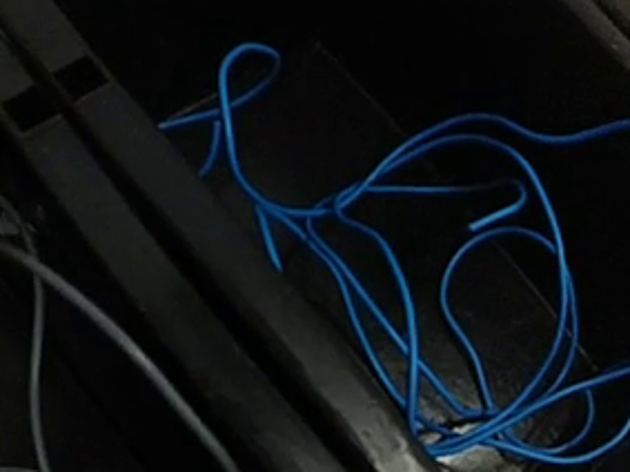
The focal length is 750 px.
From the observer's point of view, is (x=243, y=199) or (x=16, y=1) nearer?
(x=16, y=1)

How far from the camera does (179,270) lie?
110 millimetres

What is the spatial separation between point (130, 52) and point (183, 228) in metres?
0.07

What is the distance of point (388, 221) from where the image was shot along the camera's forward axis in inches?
8.35

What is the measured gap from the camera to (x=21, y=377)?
0.17 m

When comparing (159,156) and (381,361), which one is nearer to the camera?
(159,156)

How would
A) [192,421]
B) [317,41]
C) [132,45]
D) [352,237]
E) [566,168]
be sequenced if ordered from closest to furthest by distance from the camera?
[192,421] → [132,45] → [566,168] → [352,237] → [317,41]

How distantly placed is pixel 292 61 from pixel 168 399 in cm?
14.2

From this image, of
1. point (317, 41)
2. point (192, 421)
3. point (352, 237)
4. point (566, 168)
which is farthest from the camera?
point (317, 41)

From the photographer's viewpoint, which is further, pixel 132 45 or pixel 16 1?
pixel 132 45

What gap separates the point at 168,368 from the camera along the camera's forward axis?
0.10m

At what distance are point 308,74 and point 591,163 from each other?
0.294 feet

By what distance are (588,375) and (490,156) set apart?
0.07 metres

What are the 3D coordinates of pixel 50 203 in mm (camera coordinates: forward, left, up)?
(110, 40, 6)

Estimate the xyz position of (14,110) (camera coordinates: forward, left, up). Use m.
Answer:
(0.111, 0.046, 0.021)

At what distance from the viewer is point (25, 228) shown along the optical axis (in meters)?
0.12

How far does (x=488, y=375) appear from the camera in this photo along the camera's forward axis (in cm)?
20.0

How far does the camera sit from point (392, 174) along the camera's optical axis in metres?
0.22

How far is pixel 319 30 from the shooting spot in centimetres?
22.3

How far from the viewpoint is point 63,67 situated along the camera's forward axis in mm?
115

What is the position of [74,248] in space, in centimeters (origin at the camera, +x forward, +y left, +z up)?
(11.1, 3.6, -0.1)

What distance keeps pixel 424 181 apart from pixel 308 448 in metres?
0.13
